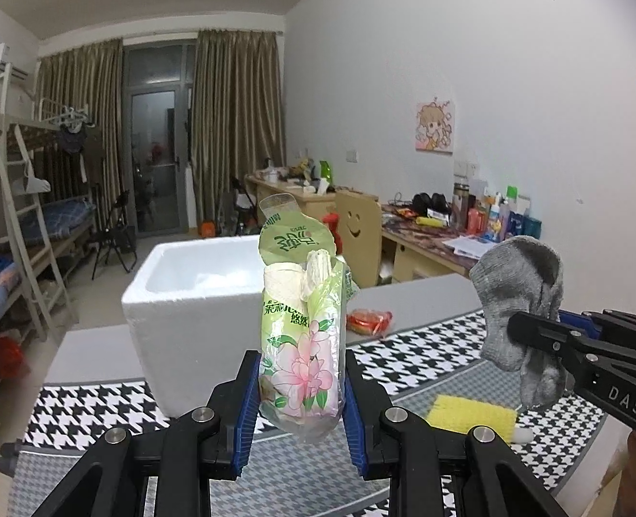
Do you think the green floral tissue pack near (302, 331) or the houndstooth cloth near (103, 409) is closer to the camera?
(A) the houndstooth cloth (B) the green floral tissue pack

(B) the green floral tissue pack

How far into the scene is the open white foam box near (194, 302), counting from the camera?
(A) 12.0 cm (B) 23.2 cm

(B) 23.2 cm

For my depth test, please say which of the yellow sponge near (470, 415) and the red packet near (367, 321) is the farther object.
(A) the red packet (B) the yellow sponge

(A) the red packet

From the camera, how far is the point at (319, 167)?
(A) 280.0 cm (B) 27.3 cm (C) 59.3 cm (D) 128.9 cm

(A) 280.0 cm

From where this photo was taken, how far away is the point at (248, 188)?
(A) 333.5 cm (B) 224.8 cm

(A) 333.5 cm

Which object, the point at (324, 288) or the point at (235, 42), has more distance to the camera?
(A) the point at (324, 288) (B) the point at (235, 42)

(B) the point at (235, 42)

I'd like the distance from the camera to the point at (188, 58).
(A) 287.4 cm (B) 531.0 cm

(A) 287.4 cm

